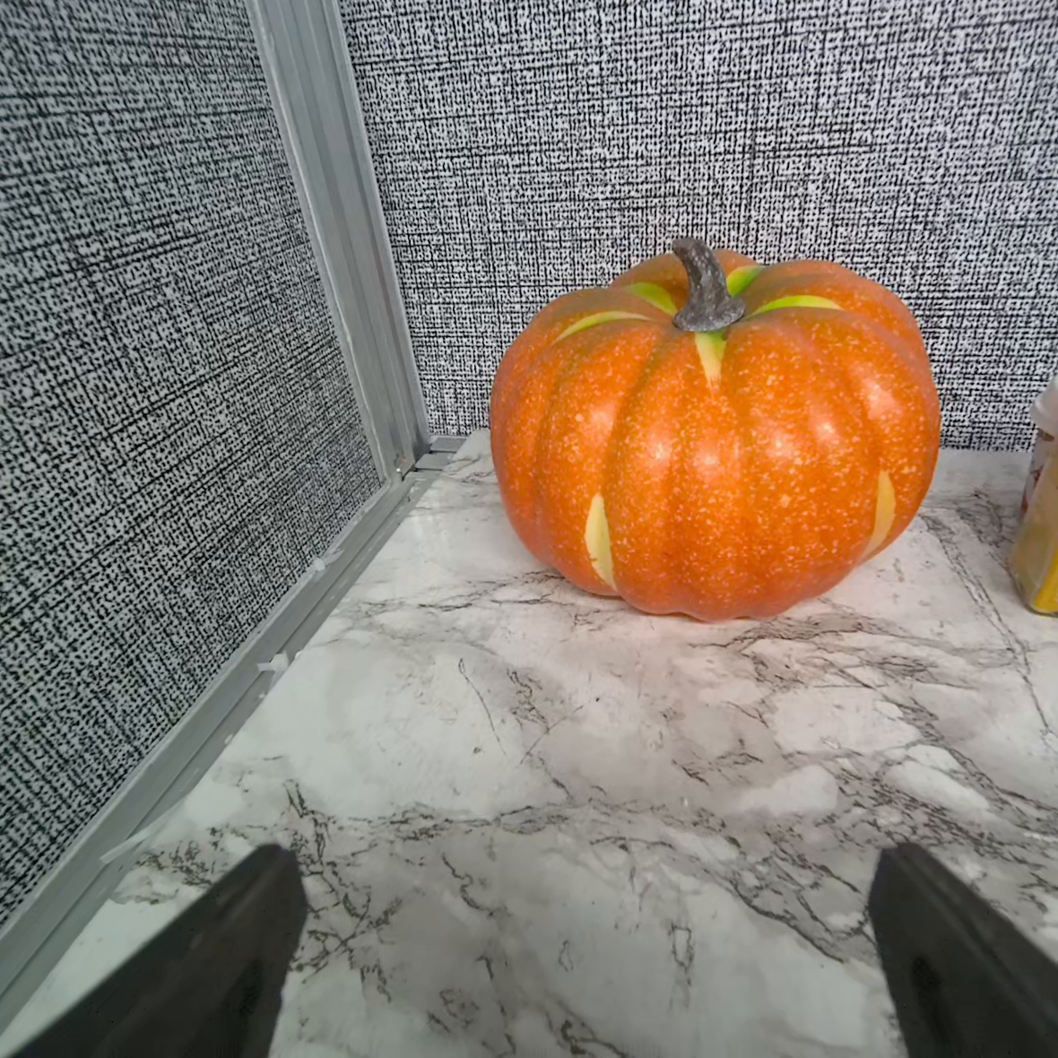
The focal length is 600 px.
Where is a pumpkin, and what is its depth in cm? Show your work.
Location: (714, 402)
Opposite edges: (492, 396), (933, 470)
Size in the image = √((933 − 492)² + (470 − 396)²) = 447 px
Actual size ≈ 19.1 cm
Distance = focal length × actual size / size in the image = 600 × 19.1 / 447 = 25.6 cm
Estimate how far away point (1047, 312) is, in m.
0.397
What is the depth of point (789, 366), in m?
0.234
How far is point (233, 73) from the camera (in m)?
0.334
